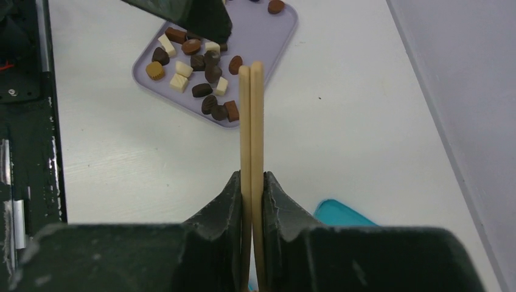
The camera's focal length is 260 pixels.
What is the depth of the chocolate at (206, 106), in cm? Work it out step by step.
True size ~ 3.5 cm
Endpoints: (202, 112), (215, 97)
Size in pixels = sqrt((215 - 202)**2 + (112 - 97)**2) = 20 px
Depth = focal length * true size / size in pixels = 260 * 3.5 / 20 = 45.5 cm
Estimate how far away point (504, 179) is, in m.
0.47
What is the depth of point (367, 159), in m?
0.50
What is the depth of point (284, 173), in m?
0.47
